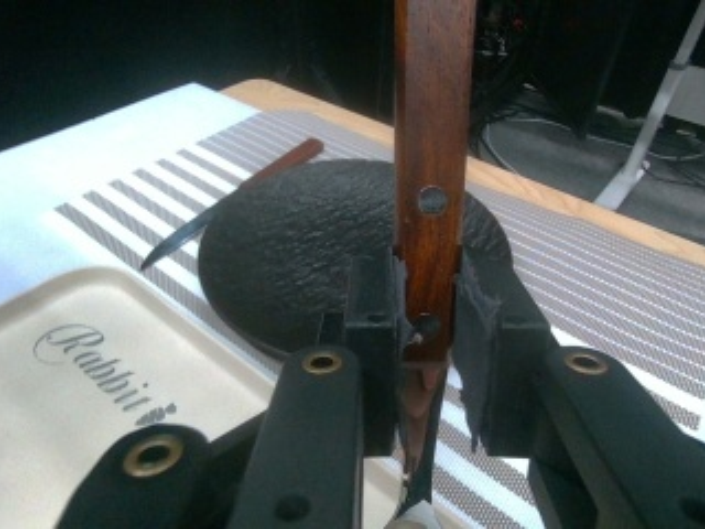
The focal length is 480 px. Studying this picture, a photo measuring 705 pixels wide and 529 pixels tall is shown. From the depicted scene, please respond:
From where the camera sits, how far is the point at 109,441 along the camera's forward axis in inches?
9.60

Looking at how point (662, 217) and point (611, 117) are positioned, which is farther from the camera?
point (611, 117)

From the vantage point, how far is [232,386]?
0.872 ft

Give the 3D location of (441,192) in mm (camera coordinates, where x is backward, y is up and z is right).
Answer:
(-84, 13, 16)

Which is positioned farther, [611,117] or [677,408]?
[611,117]

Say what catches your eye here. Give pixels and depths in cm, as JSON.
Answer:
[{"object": "wood-handled knife", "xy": [230, 197], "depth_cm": 36.3}, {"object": "fork", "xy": [432, 166], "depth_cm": 8.2}]

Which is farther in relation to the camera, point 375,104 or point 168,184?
point 375,104

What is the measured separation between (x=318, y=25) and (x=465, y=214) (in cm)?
134.1

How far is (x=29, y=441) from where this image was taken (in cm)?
24.3

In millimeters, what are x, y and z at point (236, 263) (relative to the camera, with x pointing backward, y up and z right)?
(-322, 1, -76)

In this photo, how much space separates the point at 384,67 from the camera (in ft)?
4.822

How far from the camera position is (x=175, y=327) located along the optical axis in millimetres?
294

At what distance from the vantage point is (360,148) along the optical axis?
0.472m

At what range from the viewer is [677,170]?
63.99 inches

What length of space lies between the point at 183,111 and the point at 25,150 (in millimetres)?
149

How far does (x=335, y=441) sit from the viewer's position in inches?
2.16

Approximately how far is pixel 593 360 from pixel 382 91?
156.6cm

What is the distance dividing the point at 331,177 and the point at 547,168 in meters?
1.460
